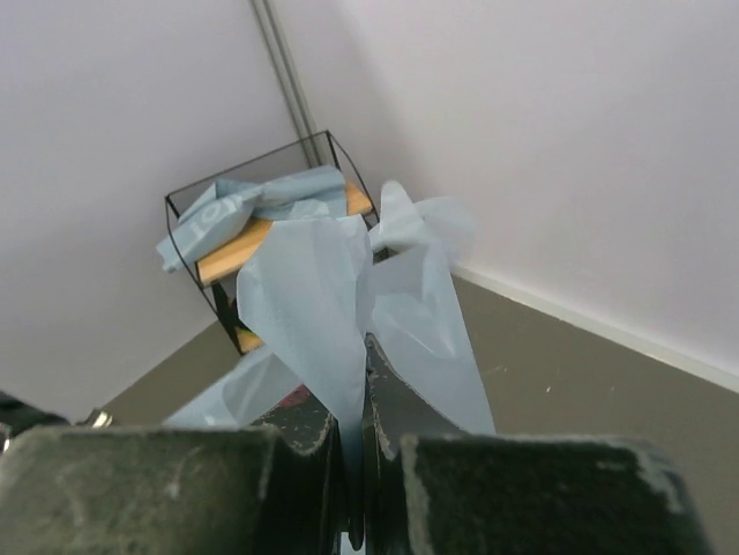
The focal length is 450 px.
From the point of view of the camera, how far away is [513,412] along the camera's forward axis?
0.581m

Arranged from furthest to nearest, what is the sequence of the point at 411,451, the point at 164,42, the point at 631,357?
the point at 164,42 → the point at 631,357 → the point at 411,451

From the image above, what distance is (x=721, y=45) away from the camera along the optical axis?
0.388m

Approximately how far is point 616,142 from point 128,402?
2.658 feet

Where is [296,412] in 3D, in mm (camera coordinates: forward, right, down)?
(83, -13, 24)

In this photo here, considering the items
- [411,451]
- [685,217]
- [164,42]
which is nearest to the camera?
[411,451]

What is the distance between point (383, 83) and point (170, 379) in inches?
23.75

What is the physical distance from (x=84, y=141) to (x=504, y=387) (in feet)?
2.282

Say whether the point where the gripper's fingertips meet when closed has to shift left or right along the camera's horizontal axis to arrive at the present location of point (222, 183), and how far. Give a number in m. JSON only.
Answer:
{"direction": "left", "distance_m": 0.242}

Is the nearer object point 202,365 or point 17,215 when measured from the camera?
point 17,215

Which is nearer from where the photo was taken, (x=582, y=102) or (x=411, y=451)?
(x=411, y=451)

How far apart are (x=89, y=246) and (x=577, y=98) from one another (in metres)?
0.724

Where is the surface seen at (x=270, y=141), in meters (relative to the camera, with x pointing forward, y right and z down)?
(0.869, -0.190, -0.269)

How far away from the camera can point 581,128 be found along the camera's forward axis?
0.518m

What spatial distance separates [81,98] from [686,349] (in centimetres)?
89.5

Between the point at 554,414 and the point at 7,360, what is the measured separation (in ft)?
2.620

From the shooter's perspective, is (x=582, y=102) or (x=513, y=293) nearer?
(x=582, y=102)

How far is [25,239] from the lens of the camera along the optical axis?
64.8cm

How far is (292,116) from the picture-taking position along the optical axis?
2.885ft

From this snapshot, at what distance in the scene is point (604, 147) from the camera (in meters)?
0.512

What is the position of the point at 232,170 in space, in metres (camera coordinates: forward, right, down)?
(0.832, -0.252, -0.204)

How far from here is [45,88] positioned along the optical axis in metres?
0.604

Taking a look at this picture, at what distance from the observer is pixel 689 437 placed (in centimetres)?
50.8

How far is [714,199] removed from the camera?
1.515 ft

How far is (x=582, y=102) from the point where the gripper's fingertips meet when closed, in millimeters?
479

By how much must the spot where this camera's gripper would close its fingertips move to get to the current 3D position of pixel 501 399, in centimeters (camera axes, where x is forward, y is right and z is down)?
(45.0, 17.9, 13.7)

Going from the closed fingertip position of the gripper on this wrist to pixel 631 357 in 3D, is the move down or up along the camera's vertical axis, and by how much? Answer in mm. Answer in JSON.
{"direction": "down", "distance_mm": 82}
